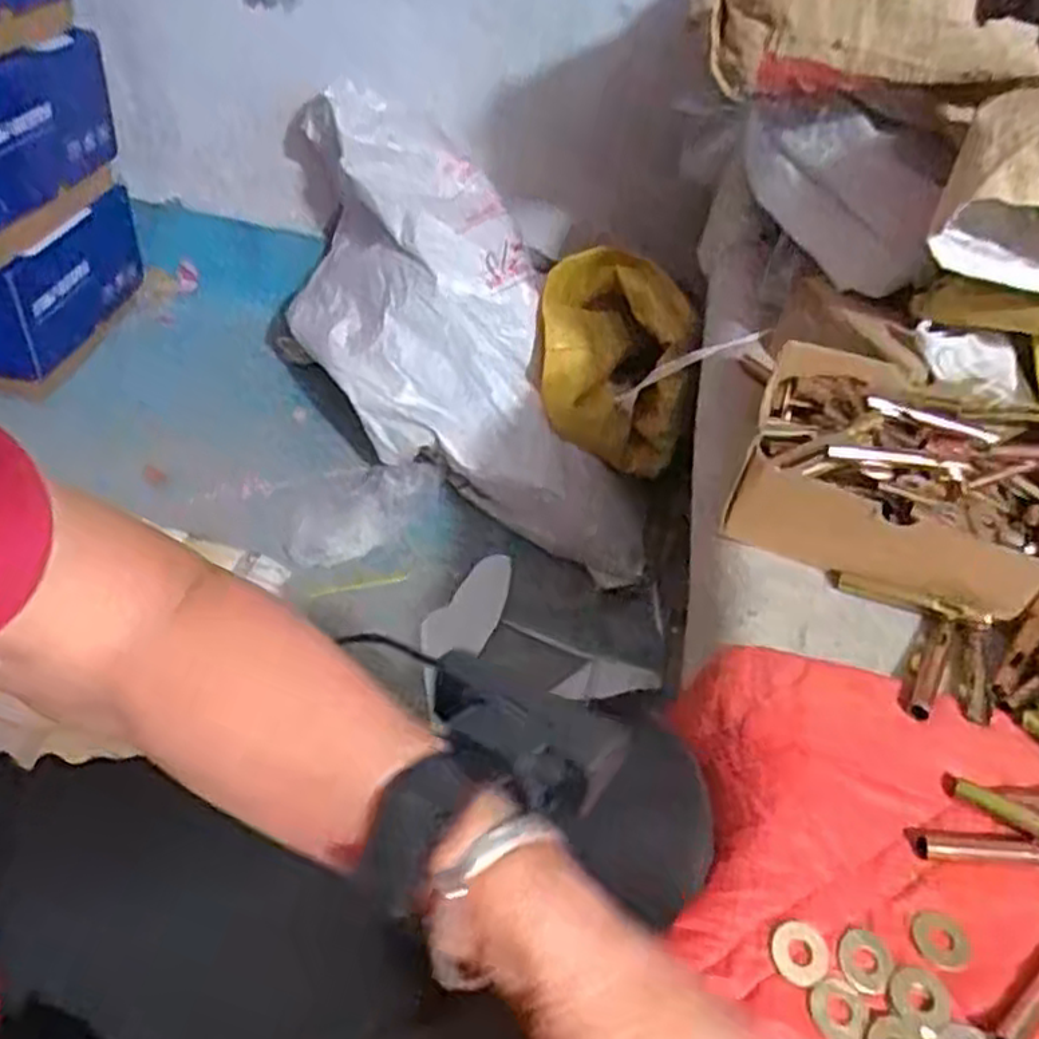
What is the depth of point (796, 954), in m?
0.38
